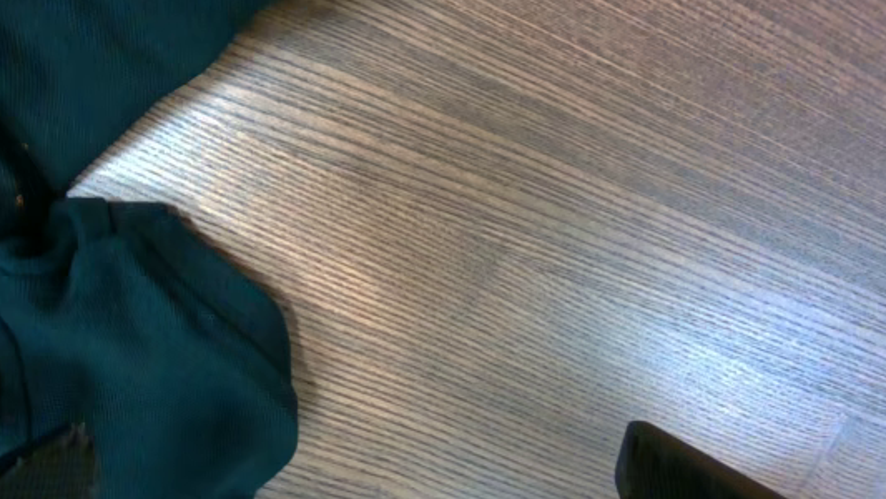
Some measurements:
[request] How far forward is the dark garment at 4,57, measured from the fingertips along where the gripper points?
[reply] That'd be 72 mm.
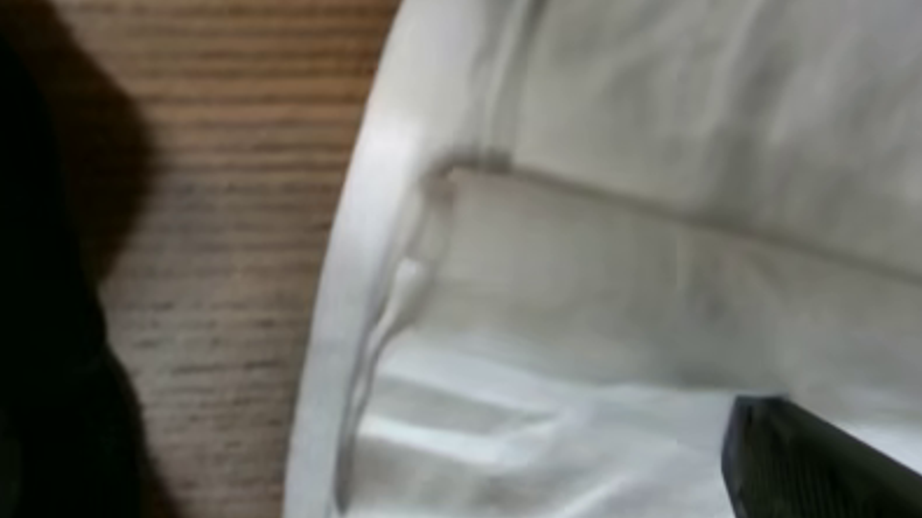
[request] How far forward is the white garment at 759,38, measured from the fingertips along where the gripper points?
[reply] That'd be 15 mm.
